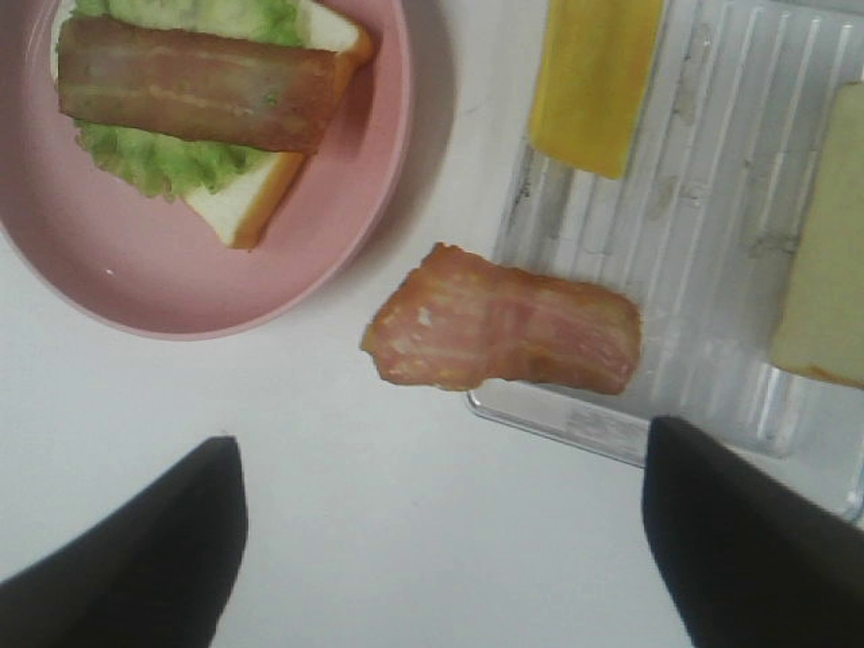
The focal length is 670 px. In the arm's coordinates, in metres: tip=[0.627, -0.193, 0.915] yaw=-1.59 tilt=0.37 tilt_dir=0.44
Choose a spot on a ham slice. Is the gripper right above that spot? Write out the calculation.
Ham slice: at (466, 320)
Going straight down, the gripper lands at: (480, 379)
Error right in the picture ≈ -0.004 m
Error up in the picture ≈ 0.021 m
Picture right, in the arm's axes = (cos(yaw), sin(yaw)) = (cos(-1.59), sin(-1.59)) = (-0.019, -1.000)
Picture up, in the arm's axes = (-sin(yaw), cos(yaw)) = (1.000, -0.019)
Move = error right × picture right + error up × picture up = -0.004 × (-0.019, -1.000) + 0.021 × (1.000, -0.019) = (0.021, 0.004) m
Target = tip + move = (0.627, -0.193) + (0.021, 0.004) = (0.648, -0.189) m
Distance to move = √(0.021² + 0.004²) = 0.021 m
Lined up (within 0.02 m)? 0.021 ≥ 0.02, so no
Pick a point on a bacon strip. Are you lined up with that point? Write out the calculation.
Bacon strip: at (181, 84)
Going straight down, the gripper lands at: (480, 379)
Error right in the picture ≈ -0.126 m
Error up in the picture ≈ 0.113 m
Picture right, in the arm's axes = (cos(yaw), sin(yaw)) = (cos(-1.59), sin(-1.59)) = (-0.019, -1.000)
Picture up, in the arm's axes = (-sin(yaw), cos(yaw)) = (1.000, -0.019)
Move = error right × picture right + error up × picture up = -0.126 × (-0.019, -1.000) + 0.113 × (1.000, -0.019) = (0.115, 0.124) m
Target = tip + move = (0.627, -0.193) + (0.115, 0.124) = (0.742, -0.069) m
Distance to move = √(0.115² + 0.124²) = 0.169 m
Lined up (within 0.02 m)? 0.169 ≥ 0.02, so no
